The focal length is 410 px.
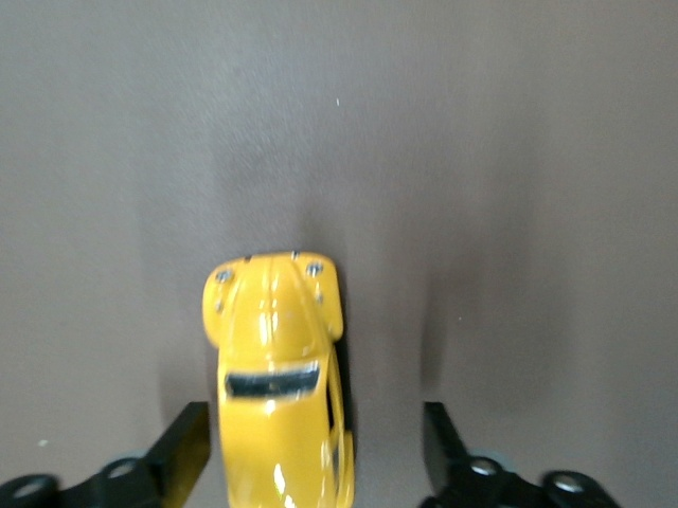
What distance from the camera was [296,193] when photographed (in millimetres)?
150

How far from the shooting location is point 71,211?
0.15 metres

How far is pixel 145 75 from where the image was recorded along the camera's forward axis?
0.14 meters

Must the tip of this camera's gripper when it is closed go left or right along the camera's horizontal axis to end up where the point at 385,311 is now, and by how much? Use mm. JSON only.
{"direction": "right", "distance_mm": 26}

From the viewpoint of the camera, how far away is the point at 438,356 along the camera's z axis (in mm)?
157

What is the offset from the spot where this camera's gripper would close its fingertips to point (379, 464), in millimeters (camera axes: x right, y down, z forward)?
(25, 19, -4)

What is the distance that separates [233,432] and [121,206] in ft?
0.29

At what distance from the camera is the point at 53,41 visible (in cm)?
14.3

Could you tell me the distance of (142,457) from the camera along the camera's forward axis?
115 mm

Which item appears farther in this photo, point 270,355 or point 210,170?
point 210,170

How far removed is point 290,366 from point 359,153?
0.256ft

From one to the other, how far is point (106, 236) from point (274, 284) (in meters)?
0.07

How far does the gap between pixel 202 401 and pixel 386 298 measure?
8.1 centimetres

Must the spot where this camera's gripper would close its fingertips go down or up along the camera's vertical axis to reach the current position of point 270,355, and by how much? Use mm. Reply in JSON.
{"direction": "up", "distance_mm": 33}

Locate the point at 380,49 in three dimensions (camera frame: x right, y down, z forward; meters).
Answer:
(0.014, -0.075, 0.145)

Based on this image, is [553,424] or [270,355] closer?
[270,355]

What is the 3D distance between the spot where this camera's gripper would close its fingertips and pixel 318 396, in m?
0.04

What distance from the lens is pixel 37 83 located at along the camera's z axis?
0.474 feet

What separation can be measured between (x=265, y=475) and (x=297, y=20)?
0.494 ft

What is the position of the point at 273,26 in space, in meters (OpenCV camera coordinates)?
(-0.024, -0.082, 0.144)

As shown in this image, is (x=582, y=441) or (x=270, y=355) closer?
(x=270, y=355)

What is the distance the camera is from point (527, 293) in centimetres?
15.5

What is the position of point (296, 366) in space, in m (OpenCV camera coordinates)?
(-0.014, 0.033, 0.125)

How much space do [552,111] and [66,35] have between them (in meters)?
0.17

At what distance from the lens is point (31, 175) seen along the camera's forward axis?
14.8 cm
